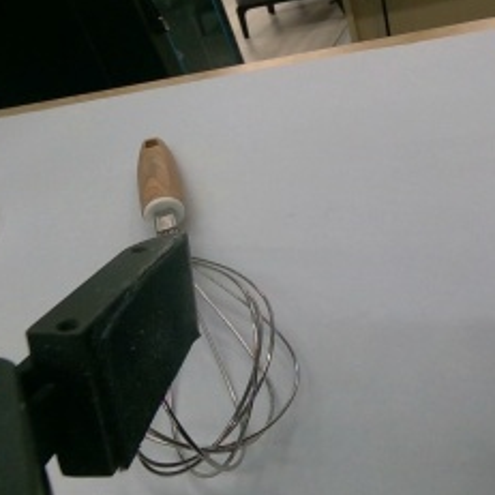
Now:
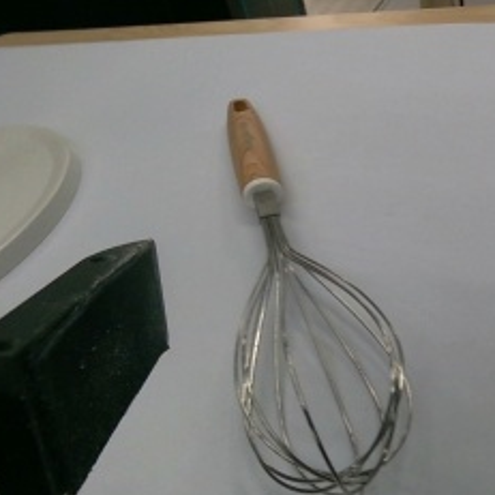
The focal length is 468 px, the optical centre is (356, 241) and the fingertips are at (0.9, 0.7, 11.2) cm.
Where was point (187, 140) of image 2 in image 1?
[102, 183]
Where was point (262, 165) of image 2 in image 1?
[163, 187]
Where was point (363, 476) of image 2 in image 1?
[227, 450]
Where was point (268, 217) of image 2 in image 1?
[166, 231]
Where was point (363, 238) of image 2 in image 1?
[263, 239]
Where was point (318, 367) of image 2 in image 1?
[213, 363]
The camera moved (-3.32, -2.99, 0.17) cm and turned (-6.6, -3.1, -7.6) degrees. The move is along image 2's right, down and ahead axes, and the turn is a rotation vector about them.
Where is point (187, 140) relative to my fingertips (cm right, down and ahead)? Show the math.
Same point in image 1: (102, 183)
Lens distortion: small
Corrected for the turn = (102, 183) rotated by (6.6, 3.1, 7.6) degrees = (141, 98)
Parallax in x = 141 - 187 = -46 px
Pixels from centre = 141 - 356 = -215 px
Depth = (focal length * move right - pixels from centre * move ahead) / parallax = (468 * (-3.32) - (-215) * 0.17) / (-46) = (-1553.76 - (-36.55)) / (-46) = -1517.21 / (-46) = 33.0 cm
Right of the camera: about -12.1 cm
Down from the camera: about -7.1 cm
Offset = (right, down, depth) - fingertips = (-12.1, -7.1, 33.0) - (0.9, 0.7, 11.2) = (-13.0, -7.8, 21.8) cm
Between the fingers? no
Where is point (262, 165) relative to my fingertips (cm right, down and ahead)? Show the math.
Same point in image 1: (163, 187)
Lens distortion: small
Corrected for the turn = (163, 187) rotated by (6.6, 3.1, 7.6) degrees = (200, 109)
Parallax in x = 200 - 262 = -62 px
Pixels from centre = 200 - 356 = -156 px
Depth = (focal length * move right - pixels from centre * move ahead) / parallax = (468 * (-3.32) - (-156) * 0.17) / (-62) = (-1553.76 - (-26.52)) / (-62) = -1527.24 / (-62) = 24.6 cm
Right of the camera = (x - centre x) * depth / focal length = (262 - 356) * 24.6 / 468 = -4.9 cm
Down from the camera = (y - centre y) * depth / focal length = (165 - 241) * 24.6 / 468 = -4.0 cm
Offset = (right, down, depth) - fingertips = (-4.9, -4.0, 24.6) - (0.9, 0.7, 11.2) = (-5.8, -4.7, 13.4) cm
Between the fingers? no
